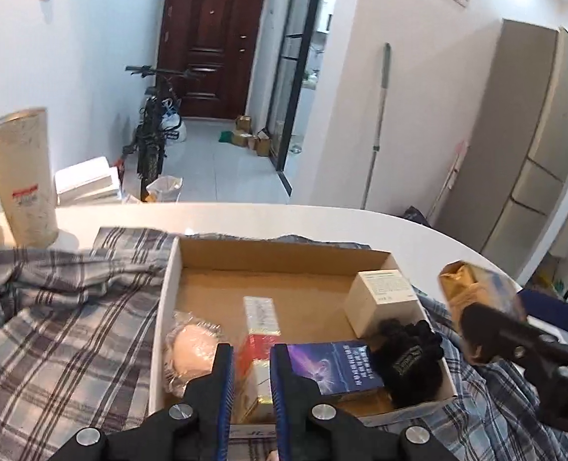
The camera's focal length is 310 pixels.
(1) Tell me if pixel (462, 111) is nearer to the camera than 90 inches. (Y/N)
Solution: Y
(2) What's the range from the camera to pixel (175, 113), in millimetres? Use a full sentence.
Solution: Relative to the camera, pixel (175, 113) sits at a depth of 2651 millimetres.
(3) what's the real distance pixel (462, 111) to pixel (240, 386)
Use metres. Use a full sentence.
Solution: Going straight from pixel (462, 111) to pixel (240, 386) covers 1.913 metres.
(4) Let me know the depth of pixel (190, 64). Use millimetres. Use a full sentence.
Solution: Pixel (190, 64) has a depth from the camera of 3358 millimetres.
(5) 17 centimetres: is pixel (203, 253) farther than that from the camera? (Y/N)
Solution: Y
